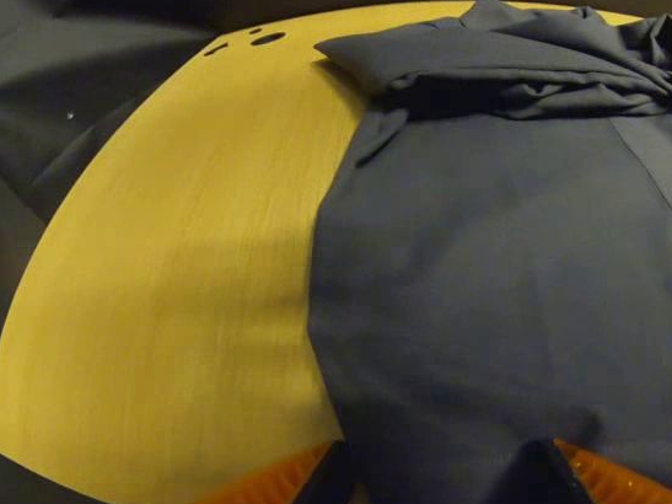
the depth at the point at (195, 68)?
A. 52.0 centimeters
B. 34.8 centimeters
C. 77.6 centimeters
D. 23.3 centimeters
A.
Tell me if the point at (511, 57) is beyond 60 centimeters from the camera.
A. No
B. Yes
A.
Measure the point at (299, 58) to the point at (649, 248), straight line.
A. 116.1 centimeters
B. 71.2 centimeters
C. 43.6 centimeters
C.
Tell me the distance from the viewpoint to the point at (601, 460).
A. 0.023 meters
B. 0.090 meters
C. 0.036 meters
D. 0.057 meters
B.
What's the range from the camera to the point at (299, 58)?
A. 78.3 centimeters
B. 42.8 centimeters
B.
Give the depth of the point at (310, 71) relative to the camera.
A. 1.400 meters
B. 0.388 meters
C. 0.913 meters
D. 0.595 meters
B.
